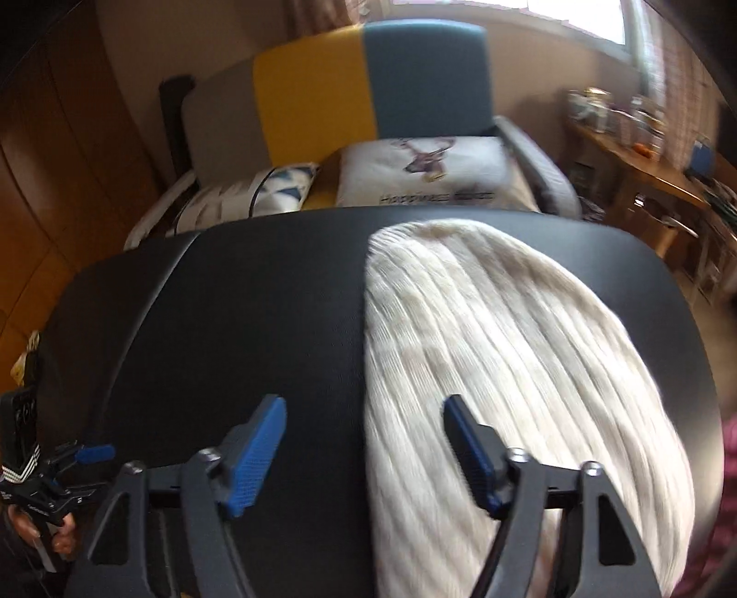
Which is at less depth: point (441, 386) or point (243, 209)? Answer in JSON.
Answer: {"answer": "point (441, 386)"}
Length of the straight line joining point (390, 382) and point (533, 380) (inches)? Answer in JSON.
Answer: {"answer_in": 4.4}
What distance is point (262, 516) from the camera at (inches)? Answer in JSON.
Answer: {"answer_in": 7.1}
